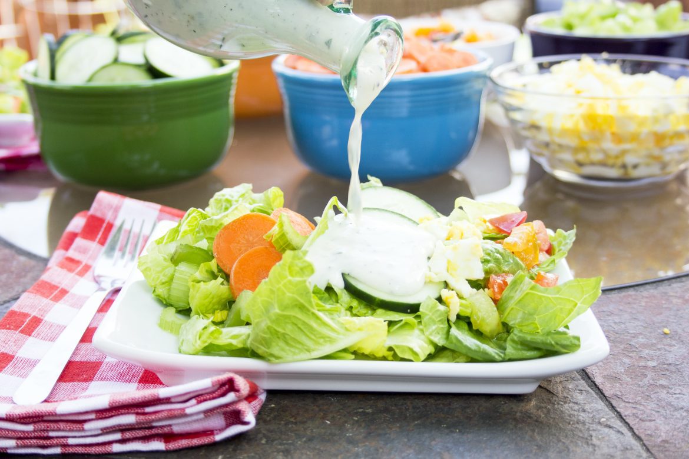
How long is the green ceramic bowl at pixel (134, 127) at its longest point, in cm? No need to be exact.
14 cm

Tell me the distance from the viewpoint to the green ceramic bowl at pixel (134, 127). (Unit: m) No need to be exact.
0.75 m

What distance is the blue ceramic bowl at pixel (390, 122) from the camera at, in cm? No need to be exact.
75 cm

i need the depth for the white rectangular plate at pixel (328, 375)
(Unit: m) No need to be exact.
0.50 m

